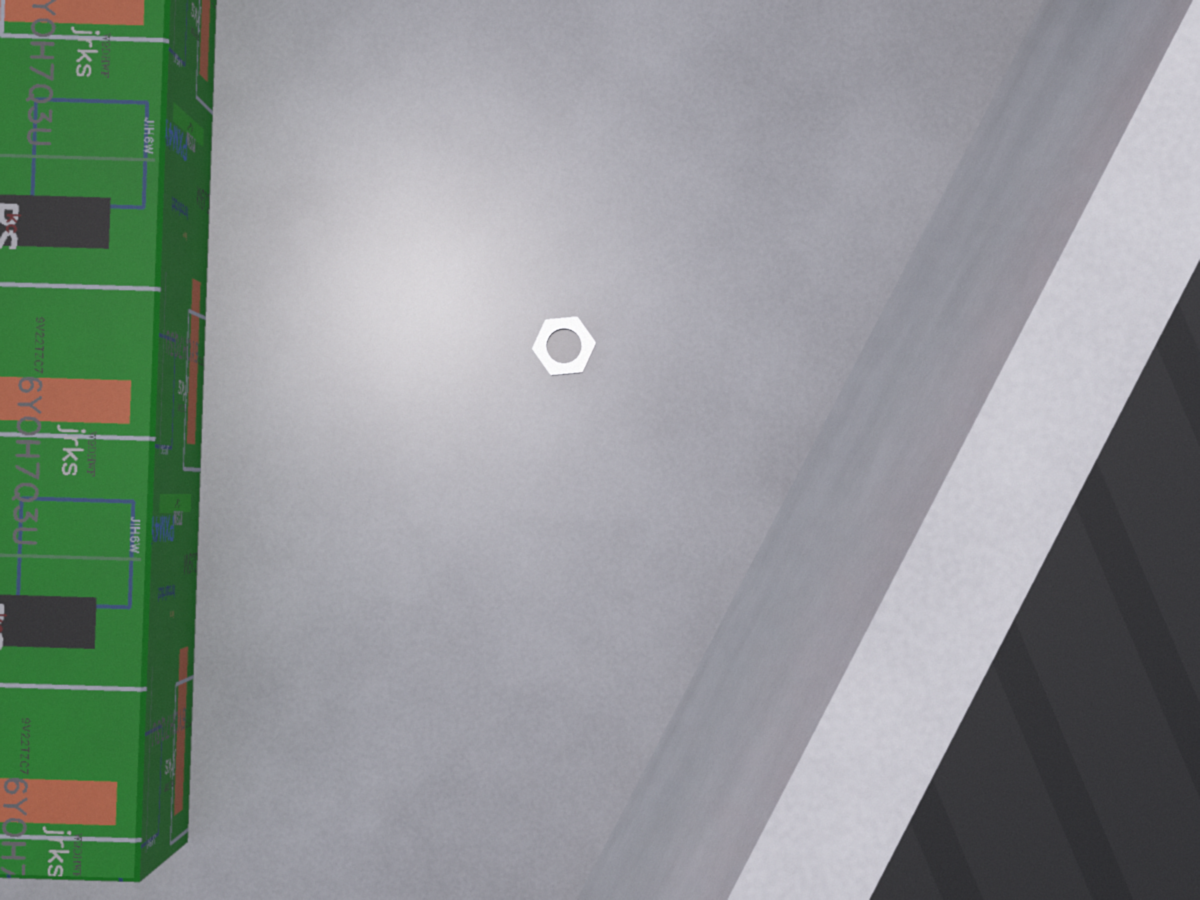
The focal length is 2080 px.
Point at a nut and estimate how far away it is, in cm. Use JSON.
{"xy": [556, 327], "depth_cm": 36.7}
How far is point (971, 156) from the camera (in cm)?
35.5
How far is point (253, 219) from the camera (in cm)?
37.2
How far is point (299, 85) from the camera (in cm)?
37.3
